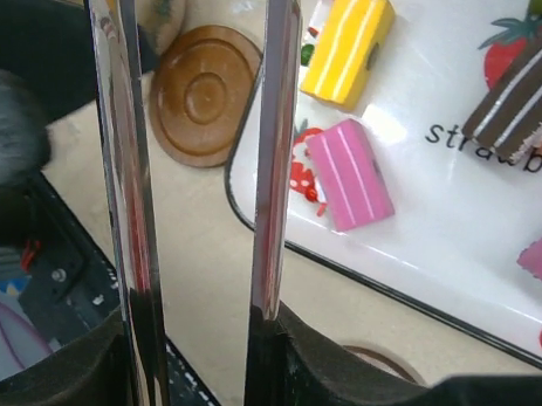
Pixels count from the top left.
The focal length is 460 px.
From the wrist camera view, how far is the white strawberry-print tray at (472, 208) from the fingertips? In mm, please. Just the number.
211
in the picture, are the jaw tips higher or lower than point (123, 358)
Higher.
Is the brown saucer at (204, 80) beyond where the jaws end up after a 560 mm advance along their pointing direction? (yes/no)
No.
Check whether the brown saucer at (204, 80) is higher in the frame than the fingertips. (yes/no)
Yes.
